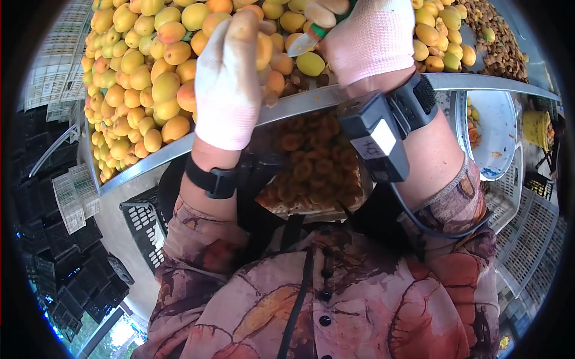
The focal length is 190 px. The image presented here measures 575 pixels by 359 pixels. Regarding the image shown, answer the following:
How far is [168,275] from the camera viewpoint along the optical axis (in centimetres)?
17.6

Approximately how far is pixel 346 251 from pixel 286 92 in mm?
222

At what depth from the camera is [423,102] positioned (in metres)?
0.097

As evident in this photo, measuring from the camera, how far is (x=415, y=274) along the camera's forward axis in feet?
0.474

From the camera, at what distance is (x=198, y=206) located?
0.594 feet

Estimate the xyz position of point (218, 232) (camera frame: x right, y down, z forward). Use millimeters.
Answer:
(-88, 68, 204)

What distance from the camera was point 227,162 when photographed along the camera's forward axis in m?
0.169

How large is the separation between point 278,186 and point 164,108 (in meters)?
0.333

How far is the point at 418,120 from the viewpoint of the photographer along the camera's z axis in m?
0.107

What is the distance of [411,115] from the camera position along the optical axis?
0.354 ft

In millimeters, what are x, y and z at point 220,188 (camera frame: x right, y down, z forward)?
(-71, 12, 176)

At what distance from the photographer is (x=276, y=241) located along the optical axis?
30.9 centimetres

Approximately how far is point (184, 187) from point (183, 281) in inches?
4.61

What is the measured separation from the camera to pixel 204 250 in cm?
19.7

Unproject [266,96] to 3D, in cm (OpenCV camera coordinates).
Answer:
(-2.8, -9.3, 19.8)
